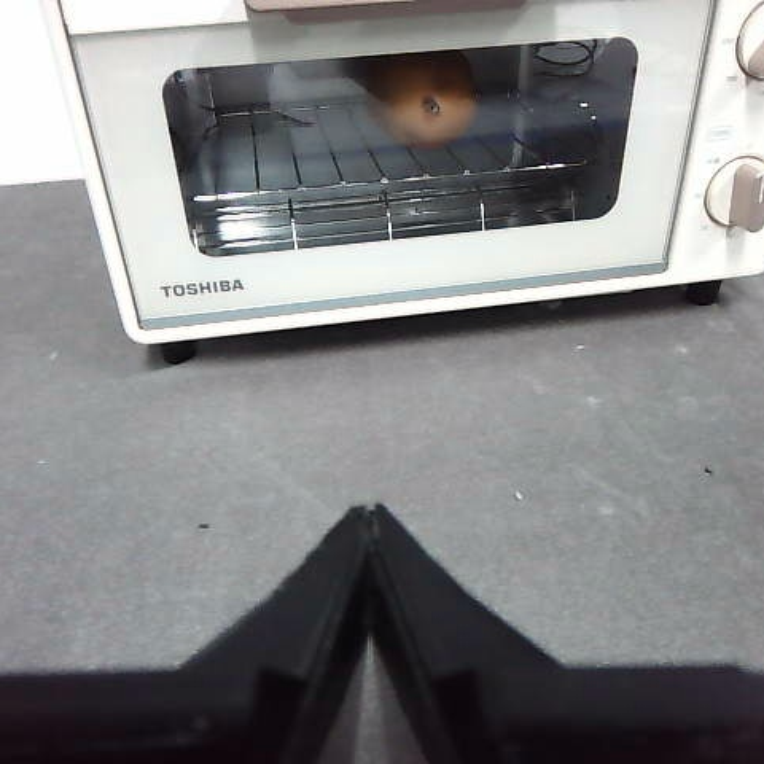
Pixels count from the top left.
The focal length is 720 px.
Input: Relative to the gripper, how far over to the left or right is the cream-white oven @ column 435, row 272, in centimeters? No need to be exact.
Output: 4 centimeters right
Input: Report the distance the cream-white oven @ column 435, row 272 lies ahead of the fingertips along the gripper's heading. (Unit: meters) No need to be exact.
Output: 0.28 meters
